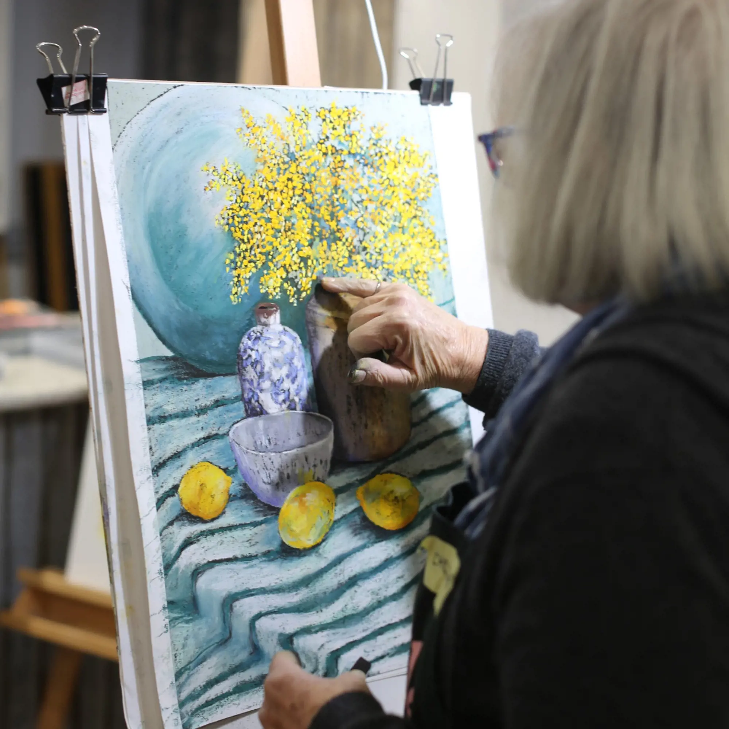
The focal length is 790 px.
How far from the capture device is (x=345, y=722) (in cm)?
70

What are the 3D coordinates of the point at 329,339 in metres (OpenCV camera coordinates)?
(-0.05, -0.03, 1.02)

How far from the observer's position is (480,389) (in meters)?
1.06

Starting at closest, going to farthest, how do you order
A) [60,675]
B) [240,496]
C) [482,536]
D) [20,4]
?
[482,536]
[240,496]
[60,675]
[20,4]

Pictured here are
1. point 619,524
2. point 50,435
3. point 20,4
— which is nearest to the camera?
point 619,524

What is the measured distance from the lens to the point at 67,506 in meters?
2.21

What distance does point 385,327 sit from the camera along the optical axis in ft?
3.26

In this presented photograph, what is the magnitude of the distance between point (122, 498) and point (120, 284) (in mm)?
245

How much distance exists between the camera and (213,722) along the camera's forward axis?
0.93 meters

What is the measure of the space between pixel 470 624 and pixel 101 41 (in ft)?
14.0

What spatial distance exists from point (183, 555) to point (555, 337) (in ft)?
3.30

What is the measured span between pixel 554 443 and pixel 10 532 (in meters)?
1.97

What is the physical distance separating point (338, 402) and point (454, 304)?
23cm

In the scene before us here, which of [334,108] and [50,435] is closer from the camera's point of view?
[334,108]

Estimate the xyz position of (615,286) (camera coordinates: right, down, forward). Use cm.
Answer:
(19, -6, 58)

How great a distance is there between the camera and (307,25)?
3.59ft

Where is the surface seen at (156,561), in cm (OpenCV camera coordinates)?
(-24, 22, 90)

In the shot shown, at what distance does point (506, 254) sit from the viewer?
0.65 m

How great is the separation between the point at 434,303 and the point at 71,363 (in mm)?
1628

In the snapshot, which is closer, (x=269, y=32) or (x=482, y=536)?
(x=482, y=536)

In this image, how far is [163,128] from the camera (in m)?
0.93

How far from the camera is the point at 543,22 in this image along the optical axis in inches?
23.8

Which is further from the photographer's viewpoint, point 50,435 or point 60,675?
point 50,435
